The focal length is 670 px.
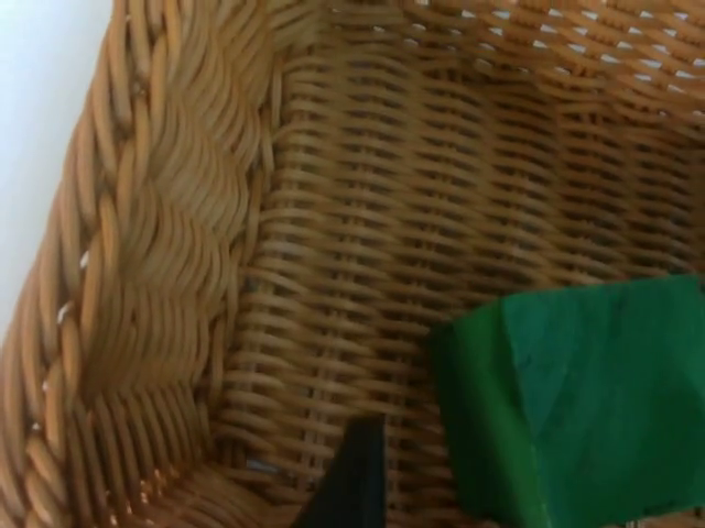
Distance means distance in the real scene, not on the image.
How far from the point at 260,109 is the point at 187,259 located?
0.06 meters

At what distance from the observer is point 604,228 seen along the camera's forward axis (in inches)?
8.32

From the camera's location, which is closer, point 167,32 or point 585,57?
point 167,32

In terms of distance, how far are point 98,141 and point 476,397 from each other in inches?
3.85

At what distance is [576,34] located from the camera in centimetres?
19.7

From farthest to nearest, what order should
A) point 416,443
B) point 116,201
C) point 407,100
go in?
point 407,100
point 416,443
point 116,201

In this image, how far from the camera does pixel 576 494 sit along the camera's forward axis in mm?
137

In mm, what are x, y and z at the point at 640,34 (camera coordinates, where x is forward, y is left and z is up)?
(194, -81, 69)

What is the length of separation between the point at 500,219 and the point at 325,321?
0.06 m

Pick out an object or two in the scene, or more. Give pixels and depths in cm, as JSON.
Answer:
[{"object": "green cube", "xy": [578, 402], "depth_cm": 14.2}]

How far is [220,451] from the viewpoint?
17.7cm

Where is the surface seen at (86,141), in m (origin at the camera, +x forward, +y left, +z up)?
(0.132, 0.053, 0.026)

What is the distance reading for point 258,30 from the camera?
18.2cm

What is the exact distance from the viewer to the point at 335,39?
205 mm

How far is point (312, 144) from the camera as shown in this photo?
199mm

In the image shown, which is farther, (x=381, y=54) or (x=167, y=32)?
(x=381, y=54)

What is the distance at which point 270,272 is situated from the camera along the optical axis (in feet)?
0.62

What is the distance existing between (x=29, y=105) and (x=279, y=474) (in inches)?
5.16
